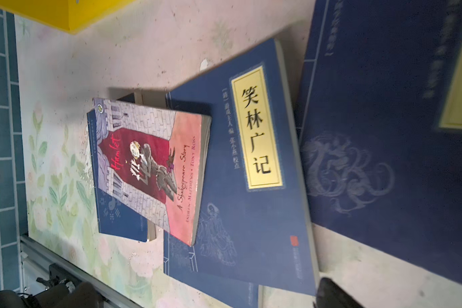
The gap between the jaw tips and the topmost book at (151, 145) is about 19.3cm.
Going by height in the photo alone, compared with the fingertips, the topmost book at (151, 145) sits higher.
